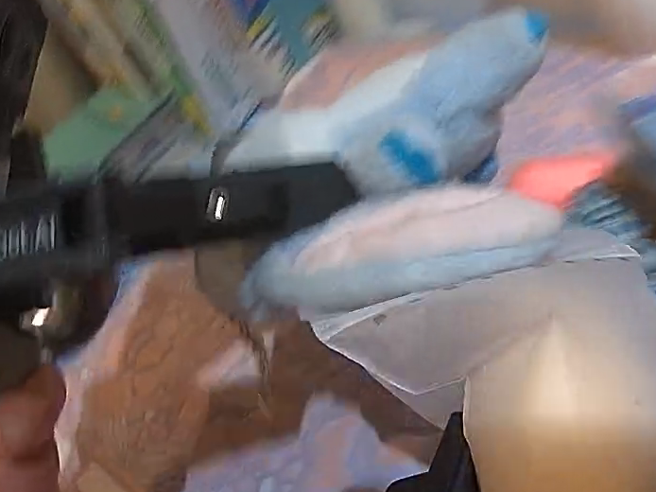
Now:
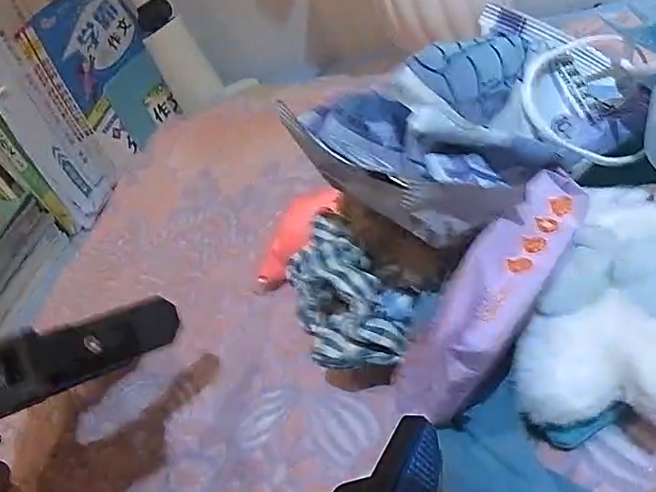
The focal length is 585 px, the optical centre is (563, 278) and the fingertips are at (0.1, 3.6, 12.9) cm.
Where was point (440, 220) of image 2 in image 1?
out of view
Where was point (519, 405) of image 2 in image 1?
out of view
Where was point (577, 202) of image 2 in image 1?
out of view
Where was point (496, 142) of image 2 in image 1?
out of view
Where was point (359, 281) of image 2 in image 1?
[654, 259]
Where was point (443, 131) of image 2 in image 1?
out of view
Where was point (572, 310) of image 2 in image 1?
out of view
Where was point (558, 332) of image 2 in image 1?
out of view
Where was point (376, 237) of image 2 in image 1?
out of view
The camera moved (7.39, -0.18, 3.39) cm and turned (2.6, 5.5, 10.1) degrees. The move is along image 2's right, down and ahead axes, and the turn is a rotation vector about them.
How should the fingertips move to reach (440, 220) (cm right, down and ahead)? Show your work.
In image 1: out of view, so can't triangulate
Depth ≈ 15.3 cm
Right of the camera = (x − centre x) × depth ÷ focal length = (440 − 563) × 15.3 ÷ 585 = -3.2 cm
Down from the camera = (y − centre y) × depth ÷ focal length = (220 − 278) × 15.3 ÷ 585 = -1.5 cm
Offset = (right, down, depth) − fingertips = (-3.2, -1.5, 15.3) − (0.1, 3.6, 12.9) = (-3.3, -5.1, 2.4) cm
Would closing now pinch that exact spot? no
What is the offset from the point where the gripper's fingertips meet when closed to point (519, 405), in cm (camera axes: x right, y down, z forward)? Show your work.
In image 1: out of view, so can't triangulate
Depth ≈ 15.1 cm
Right of the camera = (x − centre x) × depth ÷ focal length = (519 − 563) × 15.1 ÷ 585 = -1.1 cm
Down from the camera = (y − centre y) × depth ÷ focal length = (405 − 278) × 15.1 ÷ 585 = 3.3 cm
Offset = (right, down, depth) − fingertips = (-1.1, 3.3, 15.1) − (0.1, 3.6, 12.9) = (-1.2, -0.3, 2.2) cm
Would closing now pinch that exact spot? no
